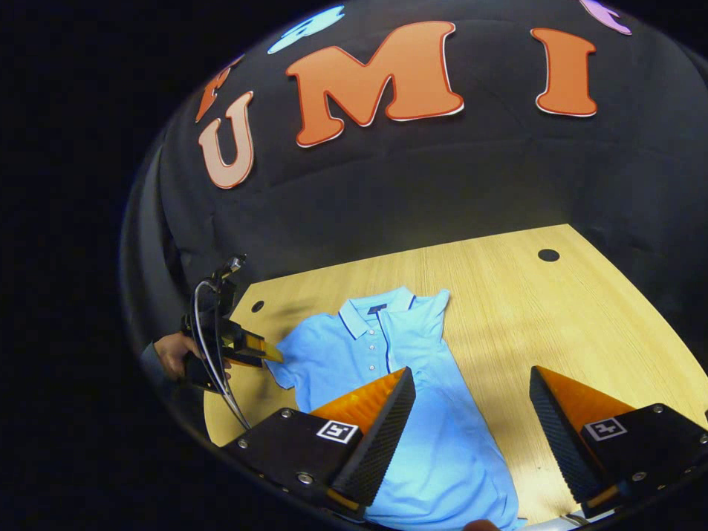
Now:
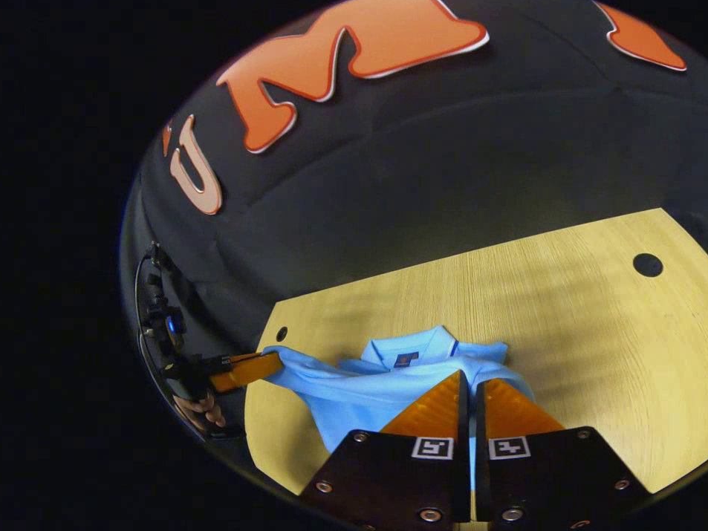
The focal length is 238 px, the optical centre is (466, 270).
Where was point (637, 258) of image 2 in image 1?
[541, 251]
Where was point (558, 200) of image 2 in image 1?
[489, 213]
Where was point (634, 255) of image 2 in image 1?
[539, 249]
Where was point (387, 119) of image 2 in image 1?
[395, 150]
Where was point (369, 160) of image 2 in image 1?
[377, 173]
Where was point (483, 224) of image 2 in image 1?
[437, 227]
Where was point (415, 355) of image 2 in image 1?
[384, 306]
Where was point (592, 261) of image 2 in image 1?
[510, 253]
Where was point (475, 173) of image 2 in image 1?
[438, 191]
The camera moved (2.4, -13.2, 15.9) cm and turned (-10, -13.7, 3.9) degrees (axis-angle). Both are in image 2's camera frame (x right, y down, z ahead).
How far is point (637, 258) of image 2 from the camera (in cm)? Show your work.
Same point in image 1: (541, 251)
Lens distortion: too large to triangulate
Depth: about 31.0 cm
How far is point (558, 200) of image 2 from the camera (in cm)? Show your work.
Same point in image 1: (489, 213)
Lens distortion: too large to triangulate
Depth: about 34.0 cm
